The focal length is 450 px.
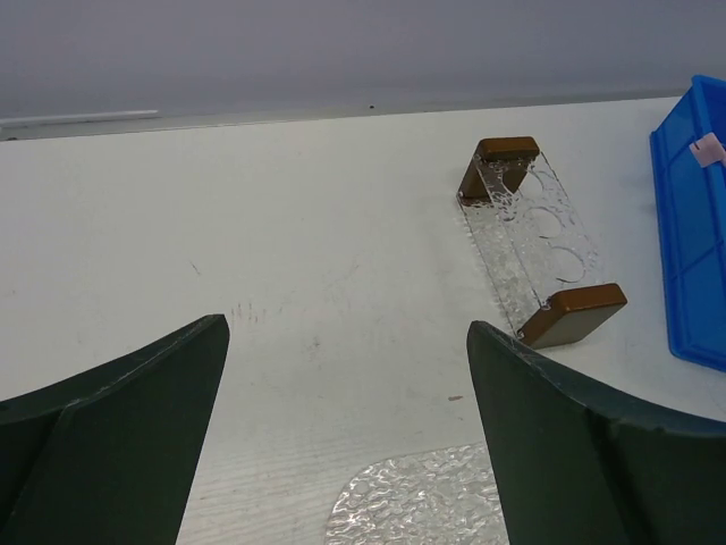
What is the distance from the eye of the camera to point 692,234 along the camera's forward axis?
17.20 inches

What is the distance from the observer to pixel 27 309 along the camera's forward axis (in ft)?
1.211

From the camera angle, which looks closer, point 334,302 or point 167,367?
point 167,367

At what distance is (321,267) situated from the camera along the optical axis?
42.3 centimetres

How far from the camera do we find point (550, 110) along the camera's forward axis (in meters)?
0.595

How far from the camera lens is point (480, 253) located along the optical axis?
45.2 centimetres

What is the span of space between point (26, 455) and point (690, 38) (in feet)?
2.723

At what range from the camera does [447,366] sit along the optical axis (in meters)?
0.383

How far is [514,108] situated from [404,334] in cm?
37.3

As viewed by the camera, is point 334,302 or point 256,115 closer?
point 334,302

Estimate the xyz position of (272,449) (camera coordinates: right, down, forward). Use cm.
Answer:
(-6.6, 12.8, 33.3)

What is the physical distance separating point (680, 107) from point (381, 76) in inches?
14.25

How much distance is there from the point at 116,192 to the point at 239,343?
0.212m

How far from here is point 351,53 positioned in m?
0.519

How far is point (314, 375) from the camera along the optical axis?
1.203 ft

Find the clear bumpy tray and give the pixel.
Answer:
(425, 500)

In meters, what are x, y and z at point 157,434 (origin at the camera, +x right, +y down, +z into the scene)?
(-0.046, 0.036, 0.101)

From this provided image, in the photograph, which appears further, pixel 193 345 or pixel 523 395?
pixel 193 345
